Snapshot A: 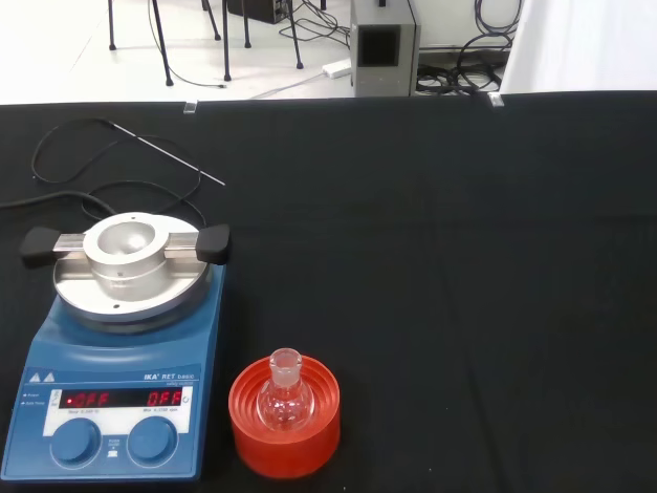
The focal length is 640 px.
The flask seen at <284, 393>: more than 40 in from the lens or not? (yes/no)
No

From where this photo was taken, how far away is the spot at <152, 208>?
~32.6 in

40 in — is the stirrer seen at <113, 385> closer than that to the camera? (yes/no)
Yes

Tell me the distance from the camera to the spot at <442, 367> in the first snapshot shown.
~24.7 in

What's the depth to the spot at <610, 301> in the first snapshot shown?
~27.5 in

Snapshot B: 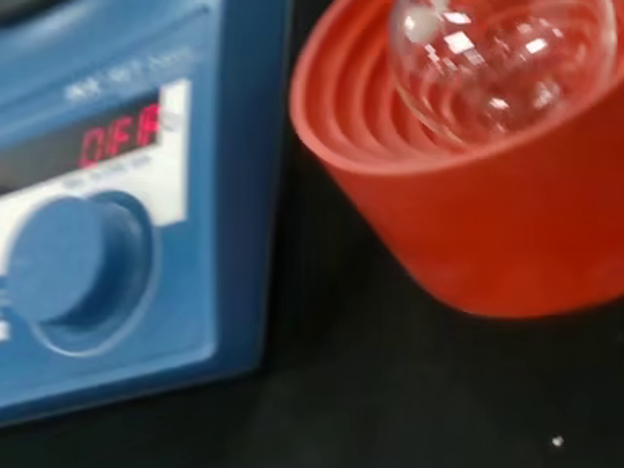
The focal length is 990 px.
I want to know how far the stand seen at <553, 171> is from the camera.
~7.0 in

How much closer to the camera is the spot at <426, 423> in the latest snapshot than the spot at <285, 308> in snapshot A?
19.0 in

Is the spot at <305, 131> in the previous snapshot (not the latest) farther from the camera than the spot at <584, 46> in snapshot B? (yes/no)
Yes

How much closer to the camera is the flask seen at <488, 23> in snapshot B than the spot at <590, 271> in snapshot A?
21.2 in

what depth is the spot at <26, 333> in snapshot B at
~9.8 in

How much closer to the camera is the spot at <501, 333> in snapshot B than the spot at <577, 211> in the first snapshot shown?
24.2 in

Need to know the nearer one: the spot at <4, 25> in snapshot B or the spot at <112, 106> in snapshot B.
The spot at <112, 106> in snapshot B

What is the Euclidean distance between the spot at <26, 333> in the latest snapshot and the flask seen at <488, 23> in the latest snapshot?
~5.3 in

